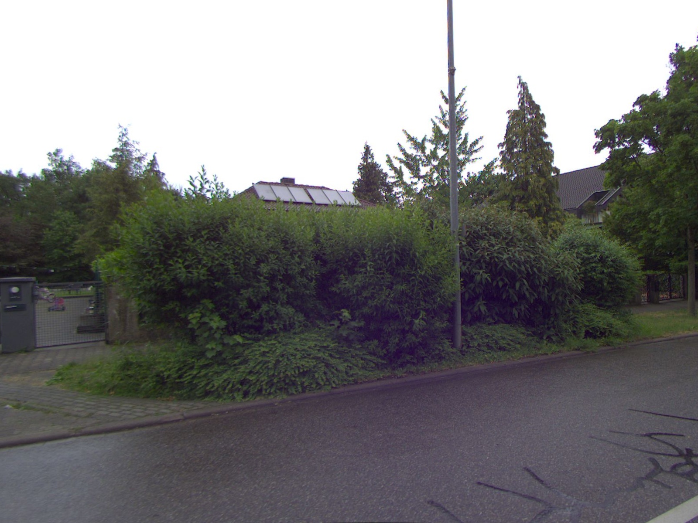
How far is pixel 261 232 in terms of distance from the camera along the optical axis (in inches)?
258

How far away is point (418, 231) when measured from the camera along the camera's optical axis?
7.31 metres

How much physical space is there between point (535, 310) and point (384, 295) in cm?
518

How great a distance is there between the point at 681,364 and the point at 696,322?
6.32 meters

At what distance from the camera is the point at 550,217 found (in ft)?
74.5

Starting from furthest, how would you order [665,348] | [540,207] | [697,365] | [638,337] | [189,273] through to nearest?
[540,207] > [638,337] > [665,348] > [697,365] > [189,273]

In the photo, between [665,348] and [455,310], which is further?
[665,348]

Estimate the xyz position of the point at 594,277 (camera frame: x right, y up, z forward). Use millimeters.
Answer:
(5854, -370, 9859)

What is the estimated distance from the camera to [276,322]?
21.0 feet

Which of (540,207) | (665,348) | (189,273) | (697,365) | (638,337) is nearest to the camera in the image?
(189,273)

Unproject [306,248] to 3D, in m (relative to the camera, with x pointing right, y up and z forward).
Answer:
(-0.71, 0.21, 7.19)

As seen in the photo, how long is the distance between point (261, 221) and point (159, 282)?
1681 millimetres

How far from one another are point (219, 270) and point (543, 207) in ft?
69.6

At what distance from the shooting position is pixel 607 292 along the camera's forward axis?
9.99 m

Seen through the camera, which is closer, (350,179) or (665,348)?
(665,348)

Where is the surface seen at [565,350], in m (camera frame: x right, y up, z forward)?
(4.32, -1.70, 8.27)

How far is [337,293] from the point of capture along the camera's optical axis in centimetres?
717

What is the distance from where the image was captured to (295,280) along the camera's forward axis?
6.68 metres

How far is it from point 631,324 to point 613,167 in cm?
824

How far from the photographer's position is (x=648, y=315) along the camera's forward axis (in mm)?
13085

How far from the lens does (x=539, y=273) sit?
8458 millimetres

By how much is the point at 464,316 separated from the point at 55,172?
5997 cm

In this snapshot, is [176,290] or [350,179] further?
[350,179]
